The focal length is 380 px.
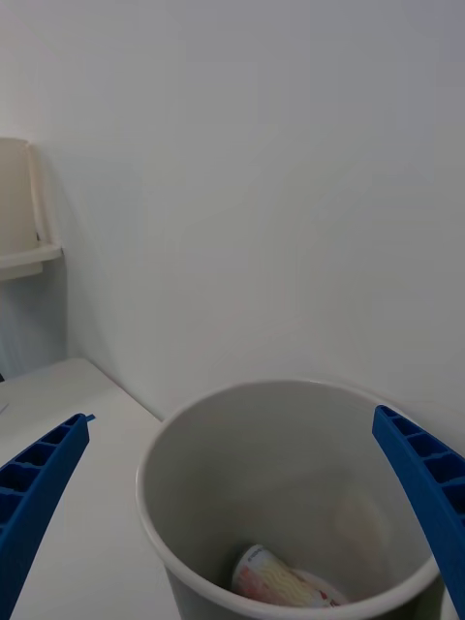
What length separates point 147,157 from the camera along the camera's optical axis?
1.612ft

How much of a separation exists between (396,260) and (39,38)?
732 mm

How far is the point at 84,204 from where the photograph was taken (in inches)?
27.17

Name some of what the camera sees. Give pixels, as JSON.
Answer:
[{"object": "small red soda can", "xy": [281, 583]}]

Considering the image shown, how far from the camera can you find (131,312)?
0.654 metres

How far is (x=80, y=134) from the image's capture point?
62.8 cm

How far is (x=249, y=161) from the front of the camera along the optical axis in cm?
35.6

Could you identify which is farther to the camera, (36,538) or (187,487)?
(187,487)

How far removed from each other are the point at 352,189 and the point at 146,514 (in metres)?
0.263

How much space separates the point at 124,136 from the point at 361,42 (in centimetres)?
36.5

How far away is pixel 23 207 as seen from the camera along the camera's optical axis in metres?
0.831

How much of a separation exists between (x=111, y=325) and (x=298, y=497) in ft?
1.671

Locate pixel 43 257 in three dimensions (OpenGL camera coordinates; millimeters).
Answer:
(-408, 117, -821)

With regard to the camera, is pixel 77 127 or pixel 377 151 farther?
pixel 77 127

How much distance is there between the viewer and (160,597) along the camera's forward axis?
1.293 ft

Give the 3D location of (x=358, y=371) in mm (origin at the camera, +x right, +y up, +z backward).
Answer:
(105, -50, -312)

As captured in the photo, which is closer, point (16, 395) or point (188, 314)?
point (188, 314)

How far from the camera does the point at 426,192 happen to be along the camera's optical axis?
0.800 feet
